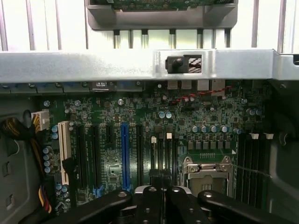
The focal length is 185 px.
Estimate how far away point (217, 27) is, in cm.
25.9
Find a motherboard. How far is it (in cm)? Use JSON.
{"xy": [108, 121], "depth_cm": 25.4}
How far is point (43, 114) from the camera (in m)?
0.23
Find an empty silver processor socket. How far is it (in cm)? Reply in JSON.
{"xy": [208, 170], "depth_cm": 26.0}
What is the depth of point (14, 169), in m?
0.21
